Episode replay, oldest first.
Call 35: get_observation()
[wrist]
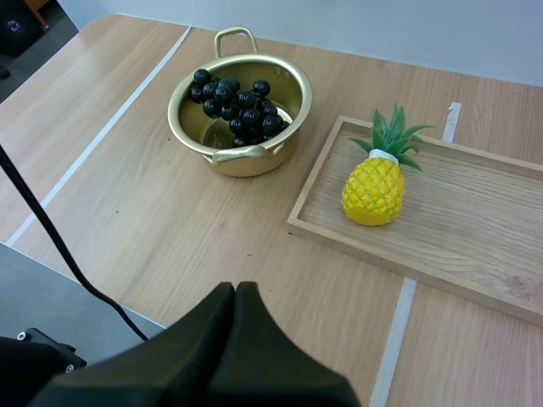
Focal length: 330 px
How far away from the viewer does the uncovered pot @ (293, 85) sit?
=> 40.4 cm from the camera.
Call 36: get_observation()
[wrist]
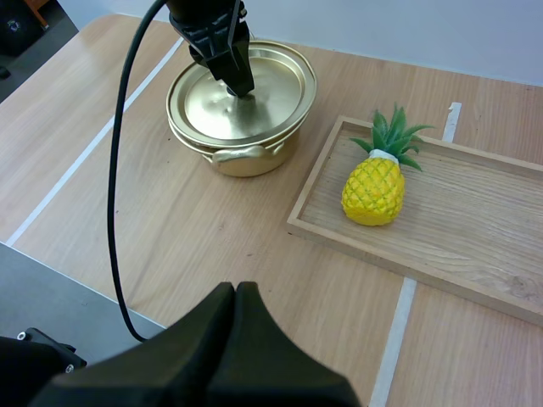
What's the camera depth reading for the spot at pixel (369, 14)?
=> It's 44.0 cm away.
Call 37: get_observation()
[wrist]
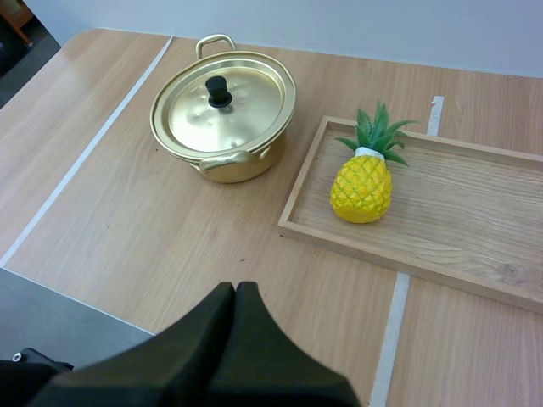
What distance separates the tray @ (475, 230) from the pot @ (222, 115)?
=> Straight line: 28.9 cm.
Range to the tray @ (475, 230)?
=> Maybe 32.8 cm.
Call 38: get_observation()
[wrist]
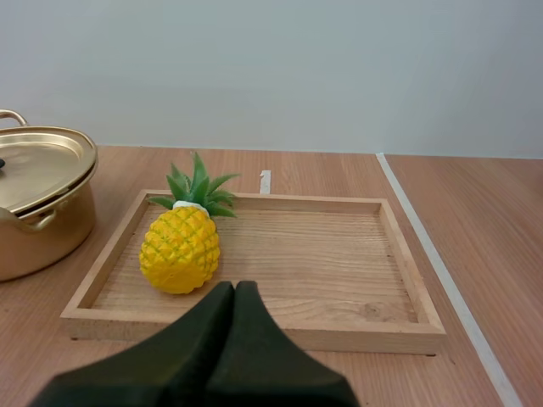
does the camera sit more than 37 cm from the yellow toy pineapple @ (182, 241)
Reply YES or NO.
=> NO
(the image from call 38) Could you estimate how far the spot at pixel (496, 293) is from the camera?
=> 28.0 cm from the camera.
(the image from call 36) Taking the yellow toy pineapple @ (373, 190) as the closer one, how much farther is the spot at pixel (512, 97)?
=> Close to 11.8 cm.
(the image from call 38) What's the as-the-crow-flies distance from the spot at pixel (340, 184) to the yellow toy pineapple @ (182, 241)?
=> Roughly 24.5 cm in a straight line.
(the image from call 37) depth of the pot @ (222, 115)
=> It's about 36.1 cm away.
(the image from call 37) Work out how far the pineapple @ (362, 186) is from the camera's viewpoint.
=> 30.4 cm.
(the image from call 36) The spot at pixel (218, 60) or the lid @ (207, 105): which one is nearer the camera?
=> Looks like the spot at pixel (218, 60).
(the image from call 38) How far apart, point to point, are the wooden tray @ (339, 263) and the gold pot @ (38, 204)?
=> About 24.6 cm apart.
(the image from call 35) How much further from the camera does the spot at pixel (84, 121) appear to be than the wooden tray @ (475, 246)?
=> My estimate is 17.5 cm.
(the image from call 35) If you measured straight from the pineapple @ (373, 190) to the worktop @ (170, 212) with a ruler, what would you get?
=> It's about 23.6 cm.
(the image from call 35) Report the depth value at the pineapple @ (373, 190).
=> 30.1 cm from the camera.
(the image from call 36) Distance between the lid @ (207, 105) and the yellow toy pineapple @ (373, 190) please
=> Looks like 20.6 cm.
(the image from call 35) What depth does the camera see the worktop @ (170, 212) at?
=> 39.6 cm from the camera.
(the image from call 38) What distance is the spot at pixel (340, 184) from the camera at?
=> Roughly 41.6 cm.
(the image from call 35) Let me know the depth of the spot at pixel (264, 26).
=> Close to 52.4 cm.
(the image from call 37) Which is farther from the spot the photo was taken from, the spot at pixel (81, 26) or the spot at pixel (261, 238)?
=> Farther: the spot at pixel (81, 26)
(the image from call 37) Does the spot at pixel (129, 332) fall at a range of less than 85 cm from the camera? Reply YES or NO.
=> YES
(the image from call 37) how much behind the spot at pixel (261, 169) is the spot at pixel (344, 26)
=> Estimated 6.5 cm.
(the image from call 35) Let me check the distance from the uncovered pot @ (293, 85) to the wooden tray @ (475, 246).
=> About 27.1 cm apart.
